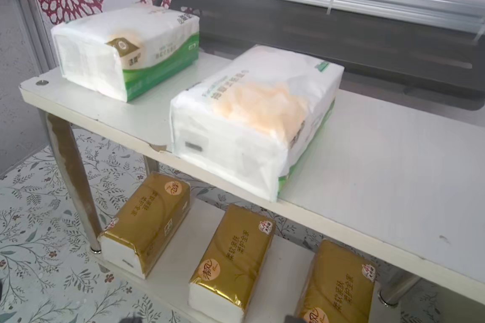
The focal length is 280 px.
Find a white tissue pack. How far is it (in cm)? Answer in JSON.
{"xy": [247, 120], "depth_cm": 19.3}
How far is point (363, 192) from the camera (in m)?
0.215
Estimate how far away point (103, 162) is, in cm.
75.8
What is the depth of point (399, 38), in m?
0.399
